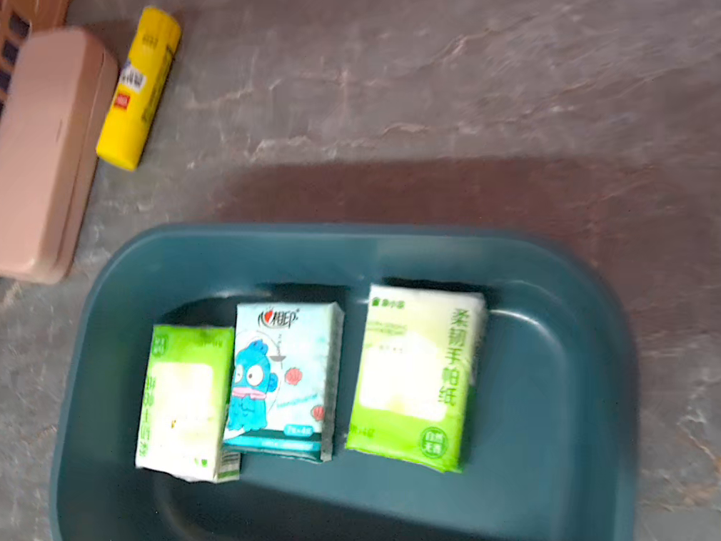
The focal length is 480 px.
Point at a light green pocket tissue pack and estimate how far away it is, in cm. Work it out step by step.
Location: (422, 337)
Edges: (360, 367), (473, 384)
Size in the image = √((473 - 360)² + (384 - 367)²) = 114 px
Actual size ≈ 5.1 cm
Depth = focal length × actual size / size in the image = 480 × 5.1 / 114 = 21.5 cm
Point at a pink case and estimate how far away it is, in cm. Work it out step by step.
Location: (41, 170)
Edges: (14, 277), (76, 28)
Size in the image = √((76 - 14)² + (277 - 28)²) = 257 px
Actual size ≈ 16.4 cm
Depth = focal length × actual size / size in the image = 480 × 16.4 / 257 = 30.6 cm
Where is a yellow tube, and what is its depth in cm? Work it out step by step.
Location: (146, 69)
Edges: (113, 164), (165, 12)
Size in the image = √((165 - 113)² + (164 - 12)²) = 161 px
Actual size ≈ 10.0 cm
Depth = focal length × actual size / size in the image = 480 × 10.0 / 161 = 29.8 cm
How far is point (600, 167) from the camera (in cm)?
23.2
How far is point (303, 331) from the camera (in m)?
0.236
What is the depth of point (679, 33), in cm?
22.9
